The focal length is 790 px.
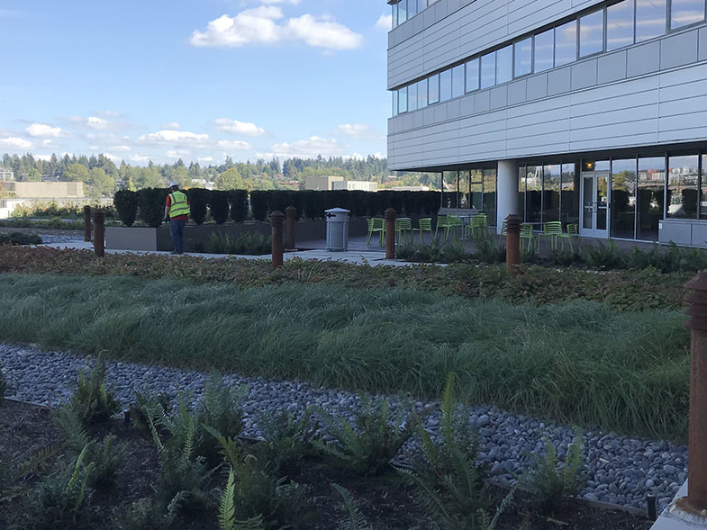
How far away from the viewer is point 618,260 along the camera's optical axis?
14.4m

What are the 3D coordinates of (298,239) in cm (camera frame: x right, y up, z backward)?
(-177, 81, -2524)

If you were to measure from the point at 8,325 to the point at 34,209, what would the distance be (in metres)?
48.2

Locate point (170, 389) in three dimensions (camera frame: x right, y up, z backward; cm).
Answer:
(-148, -100, -635)

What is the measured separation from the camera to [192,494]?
364cm

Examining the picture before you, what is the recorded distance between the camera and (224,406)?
15.0 feet

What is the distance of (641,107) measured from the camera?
796 inches

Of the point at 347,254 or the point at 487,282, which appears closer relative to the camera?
the point at 487,282

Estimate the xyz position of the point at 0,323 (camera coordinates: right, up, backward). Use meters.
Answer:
(-3.86, -0.64, -8.60)

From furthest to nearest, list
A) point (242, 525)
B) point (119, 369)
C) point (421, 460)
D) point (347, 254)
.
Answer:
1. point (347, 254)
2. point (119, 369)
3. point (421, 460)
4. point (242, 525)

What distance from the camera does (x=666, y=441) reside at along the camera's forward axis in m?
4.73

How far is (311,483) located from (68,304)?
239 inches

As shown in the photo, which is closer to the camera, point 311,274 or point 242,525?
point 242,525

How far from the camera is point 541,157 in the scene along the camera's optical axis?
26443 mm

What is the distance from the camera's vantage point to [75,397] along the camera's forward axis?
5112 mm

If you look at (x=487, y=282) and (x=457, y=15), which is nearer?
(x=487, y=282)

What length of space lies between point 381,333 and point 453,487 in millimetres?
3439

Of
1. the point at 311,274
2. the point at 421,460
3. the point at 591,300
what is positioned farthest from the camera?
the point at 311,274

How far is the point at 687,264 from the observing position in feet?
42.4

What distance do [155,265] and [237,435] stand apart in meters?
8.75

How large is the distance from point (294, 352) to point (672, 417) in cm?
307

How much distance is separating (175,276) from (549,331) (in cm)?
660

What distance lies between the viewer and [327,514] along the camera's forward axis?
3.76 m
